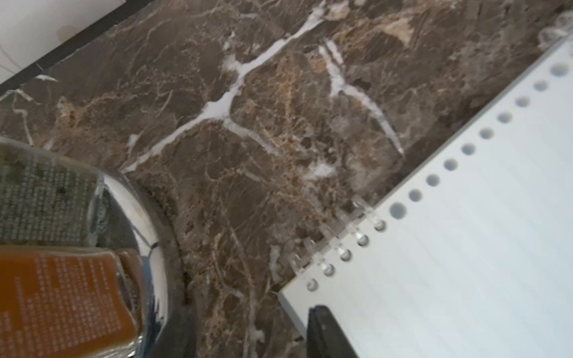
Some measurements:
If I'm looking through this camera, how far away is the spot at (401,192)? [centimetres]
The camera sees the spot at (401,192) at a depth of 15.4 cm.
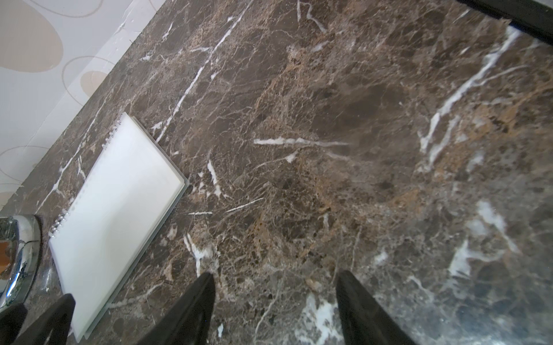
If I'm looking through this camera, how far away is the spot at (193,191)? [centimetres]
The camera sees the spot at (193,191) at a depth of 20.2 cm.
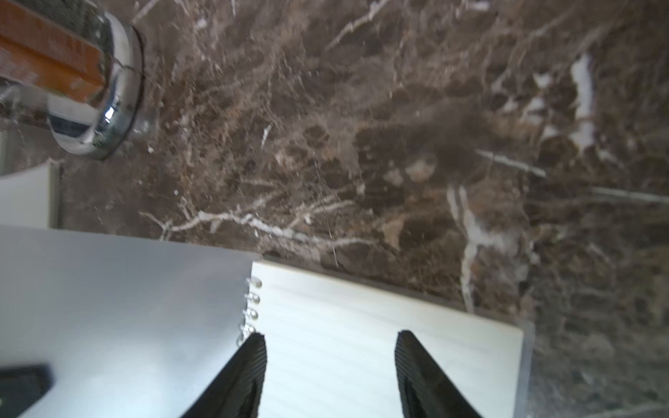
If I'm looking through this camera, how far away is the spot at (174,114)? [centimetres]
The camera sees the spot at (174,114) at a depth of 21.5 cm.
